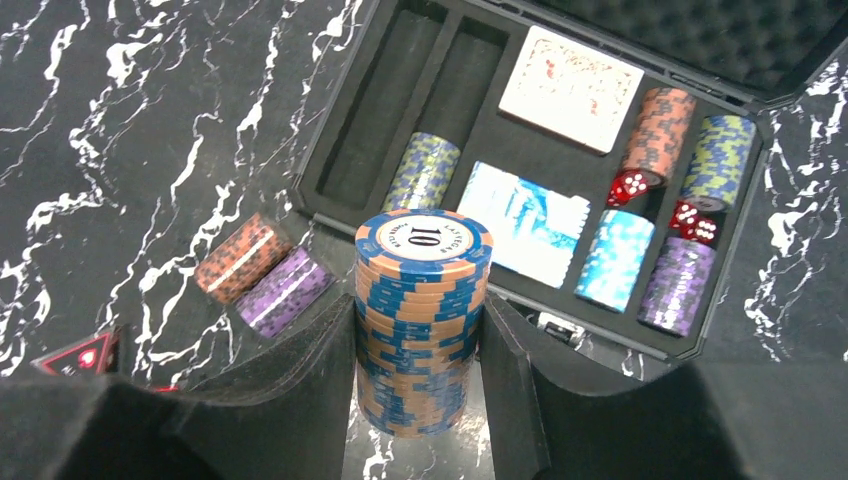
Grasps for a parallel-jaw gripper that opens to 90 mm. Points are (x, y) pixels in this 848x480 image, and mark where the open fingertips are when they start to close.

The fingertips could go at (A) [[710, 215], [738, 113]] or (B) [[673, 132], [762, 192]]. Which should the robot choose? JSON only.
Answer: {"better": "A", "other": "blocked"}

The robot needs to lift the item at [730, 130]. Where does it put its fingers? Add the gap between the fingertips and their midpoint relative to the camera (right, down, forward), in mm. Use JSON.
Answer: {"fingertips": [[686, 148], [755, 175]], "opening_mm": 57, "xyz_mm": [228, -63, 330]}

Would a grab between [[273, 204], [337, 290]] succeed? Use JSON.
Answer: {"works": true}

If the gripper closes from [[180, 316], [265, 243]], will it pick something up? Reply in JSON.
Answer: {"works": false, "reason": "finger_hits_object"}

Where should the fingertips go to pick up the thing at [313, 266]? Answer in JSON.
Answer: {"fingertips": [[231, 313], [317, 244]]}

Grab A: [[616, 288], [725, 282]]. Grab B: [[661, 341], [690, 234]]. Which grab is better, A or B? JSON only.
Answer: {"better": "B", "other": "slips"}

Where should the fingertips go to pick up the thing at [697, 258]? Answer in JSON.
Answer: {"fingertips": [[667, 343], [684, 231]]}

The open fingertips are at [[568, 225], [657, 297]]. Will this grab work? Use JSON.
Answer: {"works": false, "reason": "slips"}

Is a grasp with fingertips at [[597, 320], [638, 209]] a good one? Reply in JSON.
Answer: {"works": true}

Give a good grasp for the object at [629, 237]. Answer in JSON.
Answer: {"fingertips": [[593, 314], [633, 210]]}

